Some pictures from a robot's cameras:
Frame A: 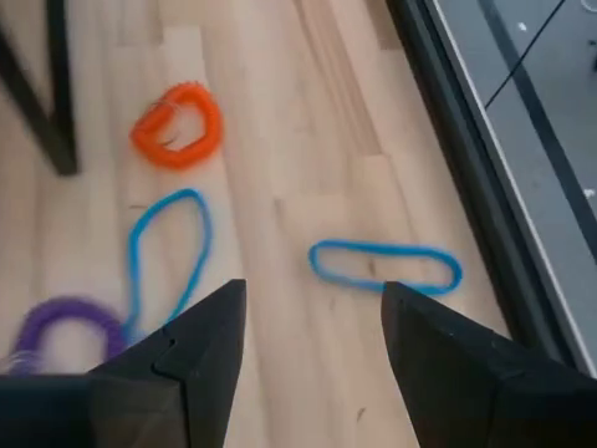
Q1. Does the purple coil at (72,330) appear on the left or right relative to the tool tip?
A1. Left

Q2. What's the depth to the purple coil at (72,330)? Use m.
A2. Around 0.18 metres

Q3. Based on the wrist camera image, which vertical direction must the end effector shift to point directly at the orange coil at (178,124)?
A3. Up

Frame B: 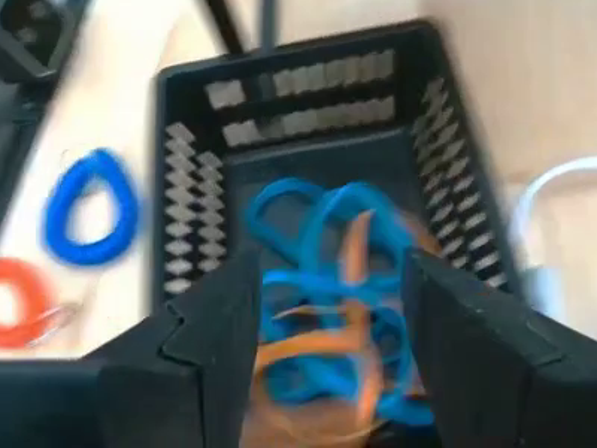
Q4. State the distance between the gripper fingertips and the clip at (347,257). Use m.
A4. Around 0.07 metres

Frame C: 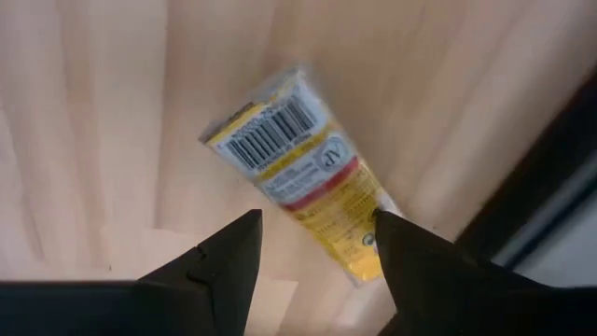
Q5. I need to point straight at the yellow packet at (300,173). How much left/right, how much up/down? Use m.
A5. 0.01 metres to the left, 0.02 metres up

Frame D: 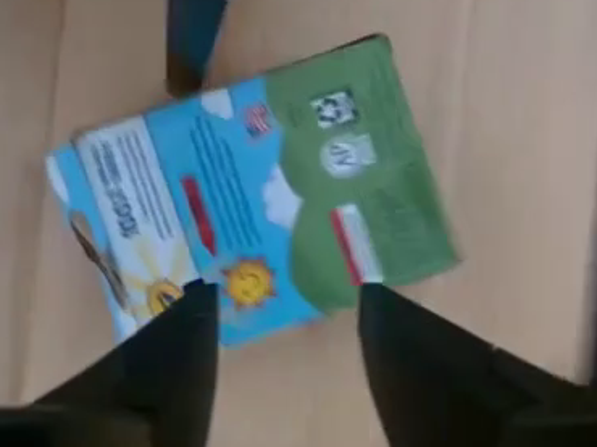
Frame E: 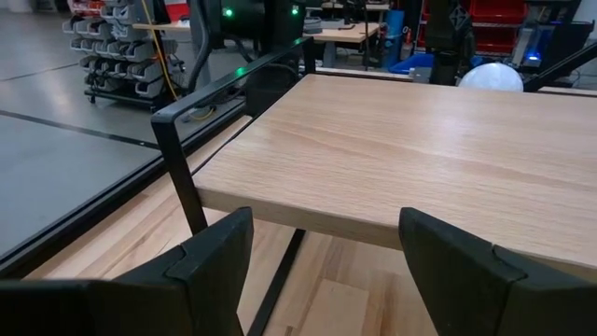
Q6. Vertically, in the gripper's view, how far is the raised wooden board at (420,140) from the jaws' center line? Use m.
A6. 0.01 metres up

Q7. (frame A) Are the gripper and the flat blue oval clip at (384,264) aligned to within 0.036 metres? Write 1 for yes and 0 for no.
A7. 0

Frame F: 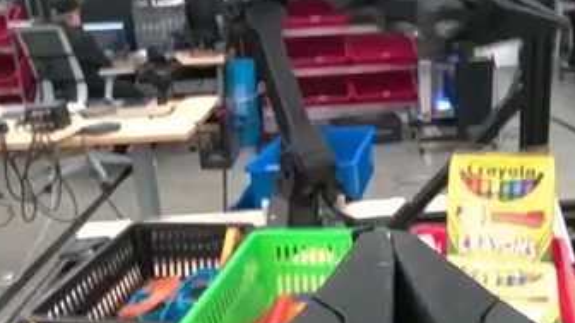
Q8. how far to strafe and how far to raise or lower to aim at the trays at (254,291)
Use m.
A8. 0.08 metres to the left, 0.18 metres down

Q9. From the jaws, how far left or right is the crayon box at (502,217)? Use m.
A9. 0.11 metres to the right

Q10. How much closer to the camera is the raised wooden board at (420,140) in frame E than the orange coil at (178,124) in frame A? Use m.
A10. 0.04 metres

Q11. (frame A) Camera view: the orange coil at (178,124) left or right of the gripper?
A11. Left

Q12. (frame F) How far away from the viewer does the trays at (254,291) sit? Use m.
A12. Around 0.43 metres

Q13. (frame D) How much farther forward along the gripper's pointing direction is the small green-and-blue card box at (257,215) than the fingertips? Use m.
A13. Around 0.05 metres

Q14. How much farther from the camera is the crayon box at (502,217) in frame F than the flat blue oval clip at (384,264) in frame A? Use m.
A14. 0.19 metres

